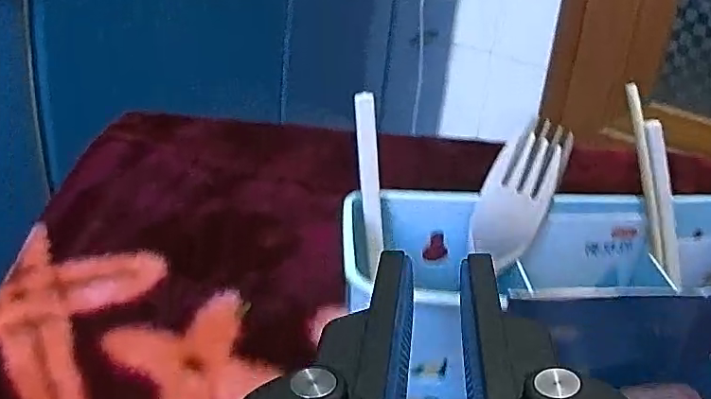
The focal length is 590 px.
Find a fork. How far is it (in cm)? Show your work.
Location: (524, 177)
Opposite edges: (486, 179), (549, 208)
Size in pixels = √((549 - 486)² + (208 - 179)²) = 69 px
Actual size ≈ 2.7 cm
Depth = focal length · actual size / size in pixels = 590 · 2.7 / 69 = 23.1 cm
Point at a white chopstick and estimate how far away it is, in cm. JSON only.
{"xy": [366, 133], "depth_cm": 20.8}
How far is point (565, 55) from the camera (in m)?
1.594
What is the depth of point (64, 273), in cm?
27.7
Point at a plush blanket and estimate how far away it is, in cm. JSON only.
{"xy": [177, 274], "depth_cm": 30.3}
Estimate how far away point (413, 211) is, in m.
0.223
